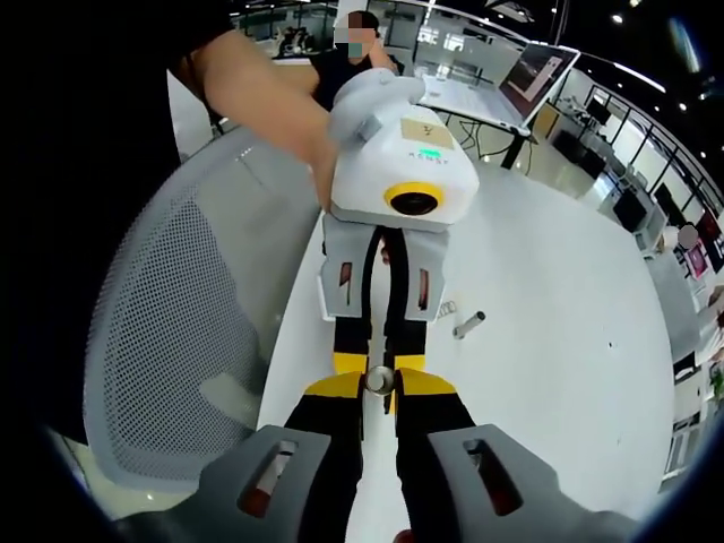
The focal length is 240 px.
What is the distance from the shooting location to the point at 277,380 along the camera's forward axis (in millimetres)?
220

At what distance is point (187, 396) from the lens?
14.4 centimetres

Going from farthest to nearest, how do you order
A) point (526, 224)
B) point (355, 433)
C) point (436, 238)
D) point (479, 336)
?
point (526, 224), point (479, 336), point (436, 238), point (355, 433)

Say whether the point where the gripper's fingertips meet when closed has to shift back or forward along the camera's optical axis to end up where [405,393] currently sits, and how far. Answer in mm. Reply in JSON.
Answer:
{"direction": "back", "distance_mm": 42}

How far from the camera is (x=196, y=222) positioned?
18.4 cm

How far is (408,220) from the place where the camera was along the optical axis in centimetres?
13.3

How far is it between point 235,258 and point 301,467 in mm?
238

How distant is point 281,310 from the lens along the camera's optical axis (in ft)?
0.953

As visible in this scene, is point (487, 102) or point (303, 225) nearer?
point (303, 225)

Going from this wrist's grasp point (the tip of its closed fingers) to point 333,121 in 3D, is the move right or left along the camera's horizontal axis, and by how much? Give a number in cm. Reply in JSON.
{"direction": "left", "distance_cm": 2.3}

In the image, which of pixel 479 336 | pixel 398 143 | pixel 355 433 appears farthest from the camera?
pixel 479 336

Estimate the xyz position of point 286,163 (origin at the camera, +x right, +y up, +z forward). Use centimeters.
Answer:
(-12.0, 14.7, 30.0)

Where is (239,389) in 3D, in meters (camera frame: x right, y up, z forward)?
(-0.144, -0.132, 0.207)

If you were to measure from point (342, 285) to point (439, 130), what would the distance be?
0.327 feet

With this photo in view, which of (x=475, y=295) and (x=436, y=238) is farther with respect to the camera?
(x=475, y=295)

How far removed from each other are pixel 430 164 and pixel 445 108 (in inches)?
16.96

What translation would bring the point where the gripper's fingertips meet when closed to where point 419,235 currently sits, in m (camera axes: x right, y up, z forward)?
(0.026, 0.082, 0.026)

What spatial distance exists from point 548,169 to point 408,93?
3.571m

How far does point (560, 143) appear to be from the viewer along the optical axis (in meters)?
3.026

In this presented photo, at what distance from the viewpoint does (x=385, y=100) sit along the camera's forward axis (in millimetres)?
93

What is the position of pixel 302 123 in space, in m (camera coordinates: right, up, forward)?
(-0.057, 0.117, 0.165)

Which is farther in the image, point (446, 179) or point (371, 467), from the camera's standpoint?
point (371, 467)

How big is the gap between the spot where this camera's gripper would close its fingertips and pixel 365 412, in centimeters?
12.3

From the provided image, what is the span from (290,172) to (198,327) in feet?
0.778

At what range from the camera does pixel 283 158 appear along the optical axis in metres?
0.292

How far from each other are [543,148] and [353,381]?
4562mm

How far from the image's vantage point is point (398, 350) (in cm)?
14.3
